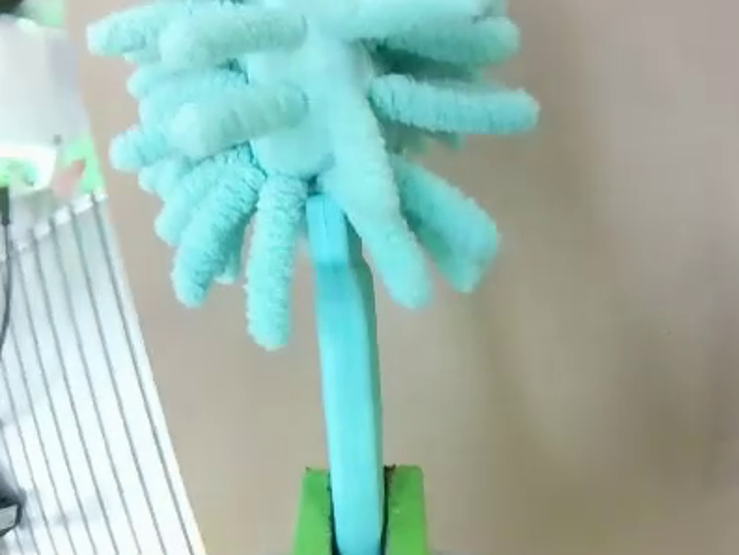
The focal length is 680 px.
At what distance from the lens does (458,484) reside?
29.0 centimetres

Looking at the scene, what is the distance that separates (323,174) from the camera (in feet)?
0.330

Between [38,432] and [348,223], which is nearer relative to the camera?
[348,223]

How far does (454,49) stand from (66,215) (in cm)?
55.6

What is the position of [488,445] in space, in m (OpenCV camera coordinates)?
(0.052, 0.073, 0.286)

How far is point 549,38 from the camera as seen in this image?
0.906 feet

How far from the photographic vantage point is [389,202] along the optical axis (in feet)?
0.314

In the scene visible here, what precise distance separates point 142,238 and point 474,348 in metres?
0.191

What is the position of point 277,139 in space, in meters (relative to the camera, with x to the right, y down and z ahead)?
(-0.014, -0.021, 0.098)

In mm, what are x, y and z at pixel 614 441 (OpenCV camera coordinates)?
(103, 67, 265)

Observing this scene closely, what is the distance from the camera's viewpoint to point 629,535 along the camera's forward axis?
26.0 cm

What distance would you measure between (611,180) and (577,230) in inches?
1.01

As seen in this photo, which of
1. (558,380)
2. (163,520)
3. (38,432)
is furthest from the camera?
(38,432)

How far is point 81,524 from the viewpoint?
57.1cm

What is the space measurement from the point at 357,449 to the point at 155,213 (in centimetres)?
27.3

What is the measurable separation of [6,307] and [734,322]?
0.626 metres

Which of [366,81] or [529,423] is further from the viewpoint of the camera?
[529,423]

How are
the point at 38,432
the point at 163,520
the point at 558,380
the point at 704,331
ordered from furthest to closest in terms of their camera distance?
the point at 38,432 → the point at 163,520 → the point at 558,380 → the point at 704,331

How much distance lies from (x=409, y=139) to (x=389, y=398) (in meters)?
0.211

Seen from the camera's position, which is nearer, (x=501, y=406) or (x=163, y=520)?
(x=501, y=406)

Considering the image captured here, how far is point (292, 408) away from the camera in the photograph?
1.056 feet

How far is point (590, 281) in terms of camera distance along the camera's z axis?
0.886 feet

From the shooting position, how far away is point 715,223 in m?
0.250
